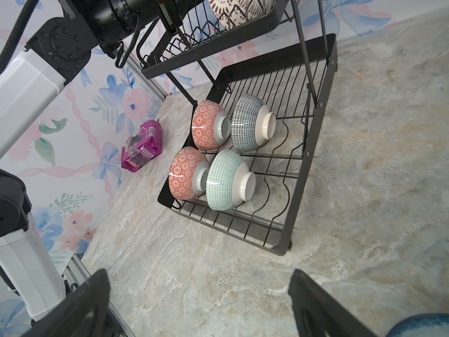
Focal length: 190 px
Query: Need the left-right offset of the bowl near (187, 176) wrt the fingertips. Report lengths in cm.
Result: left: 3.0
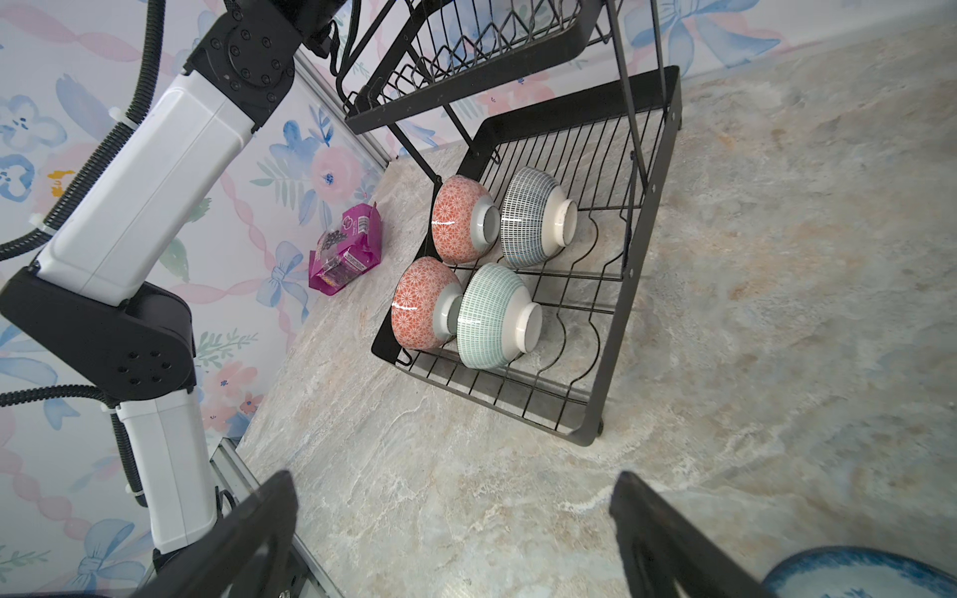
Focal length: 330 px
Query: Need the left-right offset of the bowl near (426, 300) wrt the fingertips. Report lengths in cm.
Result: left: 3.9
